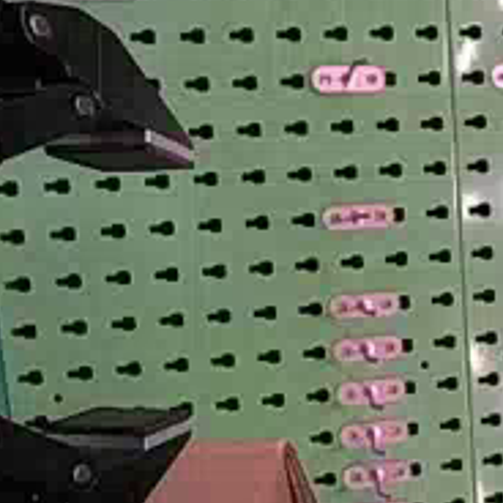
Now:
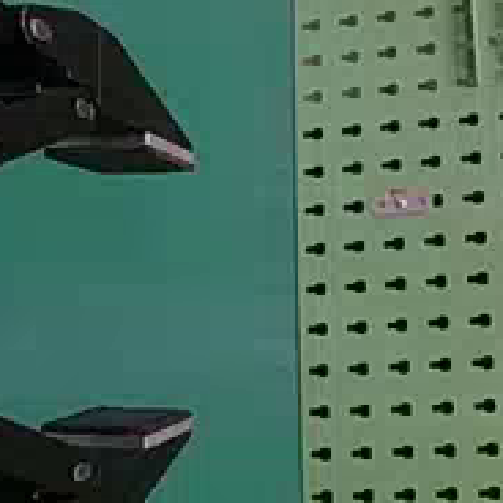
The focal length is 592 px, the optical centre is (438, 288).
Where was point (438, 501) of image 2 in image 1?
[163, 328]
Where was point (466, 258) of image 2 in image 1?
[184, 62]
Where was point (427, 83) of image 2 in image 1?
out of view
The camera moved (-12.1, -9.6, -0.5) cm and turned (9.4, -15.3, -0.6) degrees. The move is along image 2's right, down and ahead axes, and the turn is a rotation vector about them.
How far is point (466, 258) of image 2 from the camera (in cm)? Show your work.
In image 1: (184, 62)
Lens distortion: small
Without the rotation = (184, 62) rotated by (-9.4, 15.3, 0.6) degrees = (364, 178)
Shift in x = 364 - 466 = -102 px
Pixels from centre = 364 - 438 = -74 px
Depth = (focal length · move right - pixels from centre · move ahead) / shift = (592 · (-12.1) - (-74) · (-0.5)) / (-102) = (-7163.2 - 37) / (-102) = -7200.2 / (-102) = 70.6 cm
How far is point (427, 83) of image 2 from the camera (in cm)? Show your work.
In image 1: out of view, so can't triangulate
Depth ≈ 73.2 cm
